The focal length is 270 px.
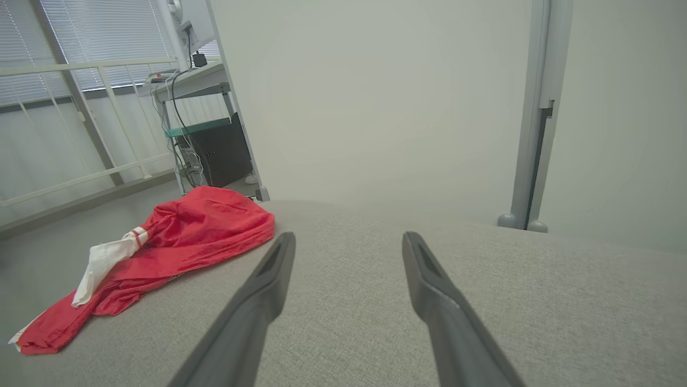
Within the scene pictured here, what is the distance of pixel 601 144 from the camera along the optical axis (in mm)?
472

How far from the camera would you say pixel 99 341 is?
29.2 centimetres

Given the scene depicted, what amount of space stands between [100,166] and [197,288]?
8.931ft

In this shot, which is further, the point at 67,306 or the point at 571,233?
the point at 571,233

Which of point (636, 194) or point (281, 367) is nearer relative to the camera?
point (281, 367)

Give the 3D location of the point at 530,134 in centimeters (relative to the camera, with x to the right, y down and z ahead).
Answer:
(39.4, -17.2, 54.6)

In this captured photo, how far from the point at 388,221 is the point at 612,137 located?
1.457ft

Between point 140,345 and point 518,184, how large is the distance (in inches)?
28.70

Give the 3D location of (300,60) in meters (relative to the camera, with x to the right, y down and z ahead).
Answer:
(-0.130, -0.467, 0.786)

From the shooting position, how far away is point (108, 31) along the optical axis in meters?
2.061

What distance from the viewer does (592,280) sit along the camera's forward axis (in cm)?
25.2

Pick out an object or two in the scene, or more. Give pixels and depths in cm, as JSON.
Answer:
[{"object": "garment", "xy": [204, 231], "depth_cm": 37.0}]

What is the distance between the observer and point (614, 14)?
1.287 ft

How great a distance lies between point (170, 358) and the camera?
0.817 feet

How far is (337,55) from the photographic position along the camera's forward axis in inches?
28.15

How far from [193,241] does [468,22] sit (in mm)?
652

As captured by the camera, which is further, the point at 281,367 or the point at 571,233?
the point at 571,233

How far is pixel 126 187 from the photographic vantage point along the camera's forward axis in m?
2.299
